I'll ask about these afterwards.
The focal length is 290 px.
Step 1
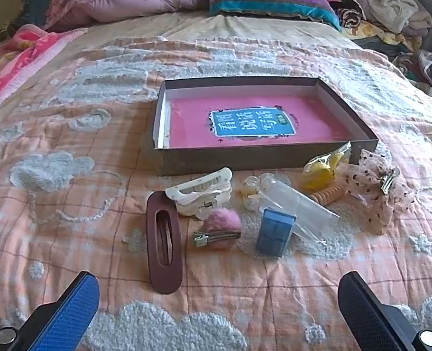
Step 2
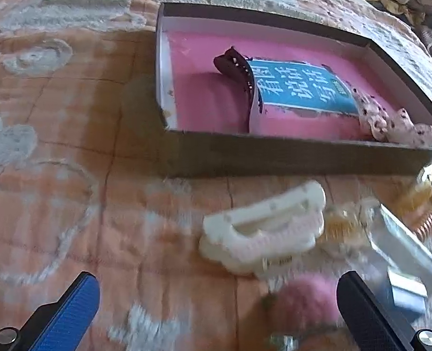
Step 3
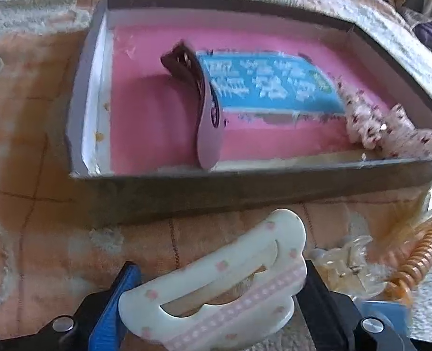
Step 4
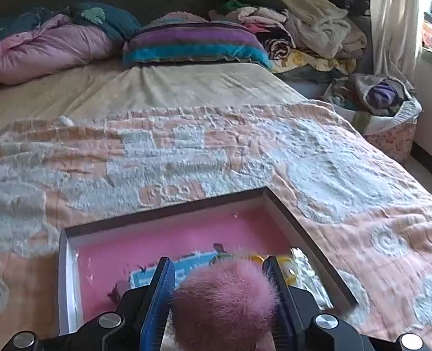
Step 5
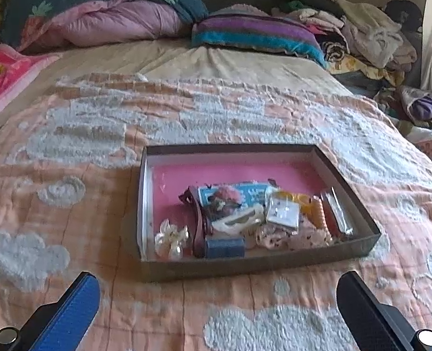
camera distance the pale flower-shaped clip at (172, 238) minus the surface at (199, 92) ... -416 millimeters
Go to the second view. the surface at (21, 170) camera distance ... 162 millimeters
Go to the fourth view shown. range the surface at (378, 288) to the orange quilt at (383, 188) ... 245 millimeters
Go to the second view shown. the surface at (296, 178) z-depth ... 201 millimeters
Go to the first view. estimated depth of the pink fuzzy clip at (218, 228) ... 272 millimeters
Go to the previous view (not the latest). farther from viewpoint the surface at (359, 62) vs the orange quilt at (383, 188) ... the surface at (359, 62)
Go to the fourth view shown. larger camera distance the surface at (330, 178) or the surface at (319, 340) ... the surface at (330, 178)
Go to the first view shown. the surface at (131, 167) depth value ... 371 millimeters
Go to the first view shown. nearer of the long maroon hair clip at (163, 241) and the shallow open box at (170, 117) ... the long maroon hair clip
